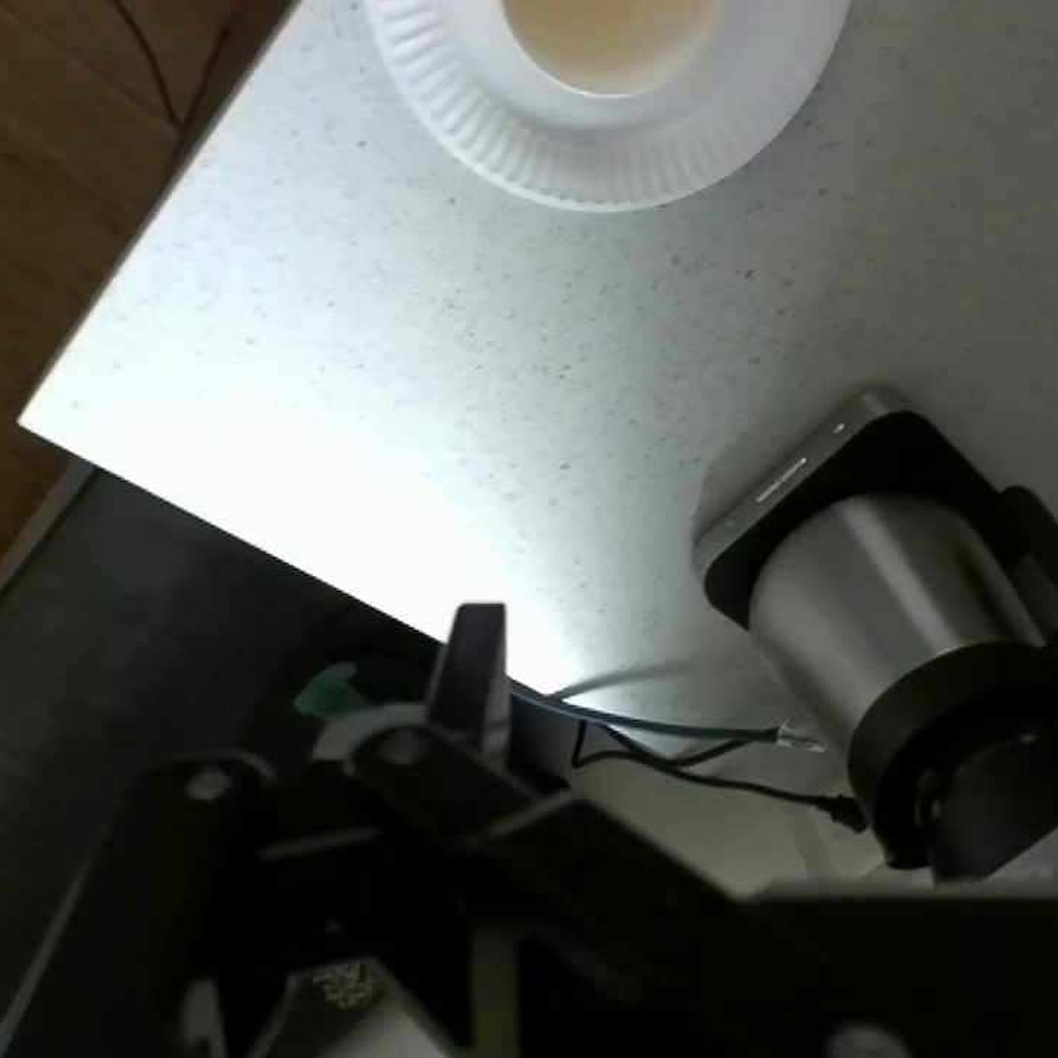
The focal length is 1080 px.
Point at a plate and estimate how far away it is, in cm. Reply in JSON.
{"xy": [587, 152], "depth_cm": 53.2}
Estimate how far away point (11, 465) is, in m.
1.513
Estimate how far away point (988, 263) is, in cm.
62.3
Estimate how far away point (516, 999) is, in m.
0.099
